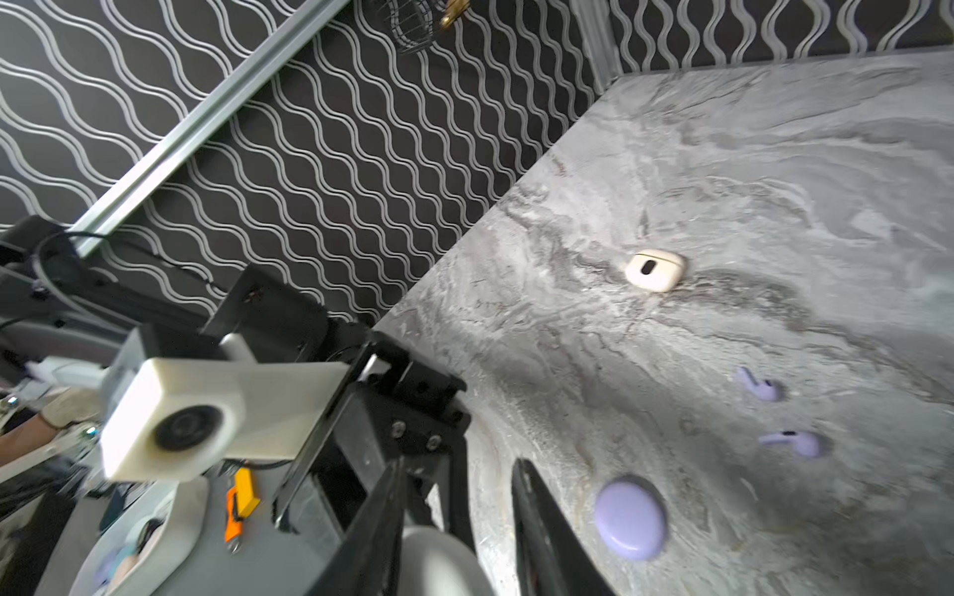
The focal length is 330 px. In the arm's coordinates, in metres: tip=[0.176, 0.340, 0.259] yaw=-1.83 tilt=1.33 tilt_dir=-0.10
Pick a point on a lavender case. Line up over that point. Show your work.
Lavender case: at (630, 518)
Where the gripper would land: (640, 590)
Offset right in the image ≈ 0.011 m, ignoring height (the point only appears left of the landing spot because of the viewpoint)
Offset up in the image ≈ 0.037 m
Image right, in the arm's axes = (cos(yaw), sin(yaw)) = (cos(-1.83), sin(-1.83)) = (-0.256, -0.967)
Image up, in the arm's axes = (-sin(yaw), cos(yaw)) = (0.967, -0.256)
Move = offset right × image right + offset up × image up = 0.011 × (-0.256, -0.967) + 0.037 × (0.967, -0.256) = (0.033, -0.020) m
New position = tip + move = (0.176, 0.340) + (0.033, -0.020) = (0.209, 0.320) m
Length of the move = √(0.033² + (-0.020)²) = 0.039 m
Lined up to begin with (within 0.02 m)? 0.039 ≥ 0.02, so no
